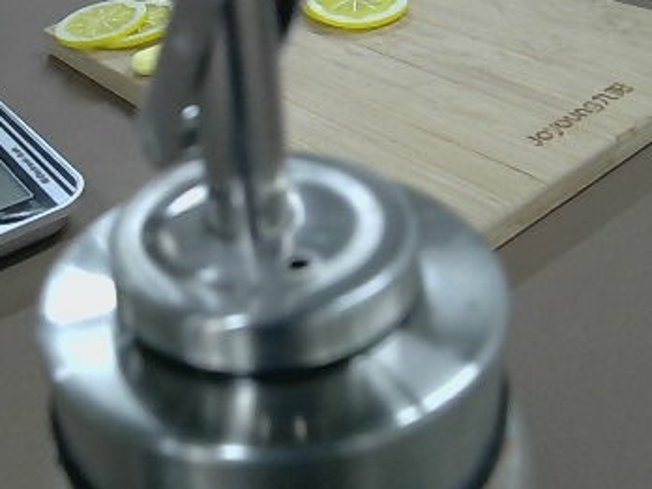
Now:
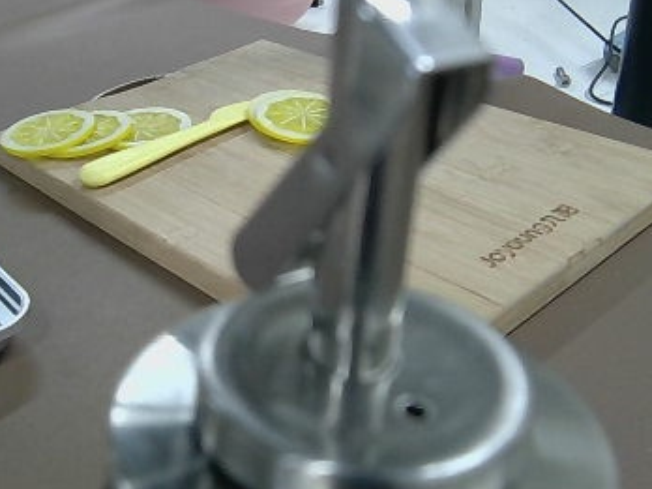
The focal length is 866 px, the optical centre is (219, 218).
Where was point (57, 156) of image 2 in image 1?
[109, 46]
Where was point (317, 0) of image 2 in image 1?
out of view
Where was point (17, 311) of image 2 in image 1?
[73, 193]
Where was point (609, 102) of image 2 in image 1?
out of view
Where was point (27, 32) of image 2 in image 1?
out of view
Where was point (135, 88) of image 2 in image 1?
out of view
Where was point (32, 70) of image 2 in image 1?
out of view
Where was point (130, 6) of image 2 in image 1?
out of view
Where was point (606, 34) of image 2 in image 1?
out of view
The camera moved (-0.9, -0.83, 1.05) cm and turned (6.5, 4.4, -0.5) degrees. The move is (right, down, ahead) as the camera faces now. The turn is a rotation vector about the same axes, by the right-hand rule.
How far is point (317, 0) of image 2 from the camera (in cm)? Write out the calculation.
Same point in image 1: out of view, so can't triangulate
Estimated depth: about 116.6 cm
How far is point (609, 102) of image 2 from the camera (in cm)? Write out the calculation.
Same point in image 1: out of view, so can't triangulate
Estimated depth: about 81.9 cm
